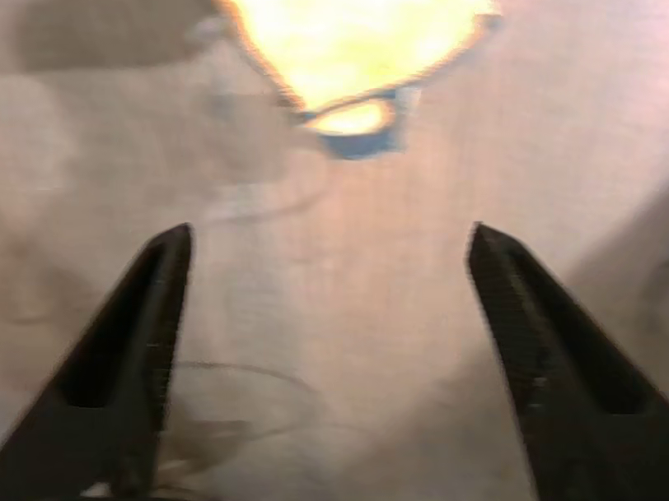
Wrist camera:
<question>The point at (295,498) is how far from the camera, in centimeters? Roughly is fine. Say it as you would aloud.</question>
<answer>Sixty-five centimetres.</answer>
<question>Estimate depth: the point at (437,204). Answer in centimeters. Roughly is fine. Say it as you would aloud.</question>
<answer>Forty centimetres.</answer>
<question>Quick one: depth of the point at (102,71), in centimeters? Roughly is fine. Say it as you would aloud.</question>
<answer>Twenty-seven centimetres.</answer>
